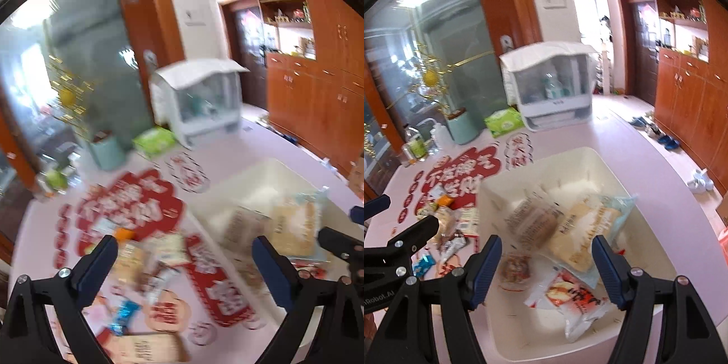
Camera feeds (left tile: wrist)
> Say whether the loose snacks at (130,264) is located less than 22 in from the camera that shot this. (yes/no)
yes
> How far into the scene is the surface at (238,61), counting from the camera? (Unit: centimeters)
around 239.7 cm
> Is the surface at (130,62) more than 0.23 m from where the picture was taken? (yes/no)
yes
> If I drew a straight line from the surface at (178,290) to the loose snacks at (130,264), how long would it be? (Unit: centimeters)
around 10.4 cm
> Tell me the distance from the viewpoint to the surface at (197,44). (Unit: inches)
around 20.0 in
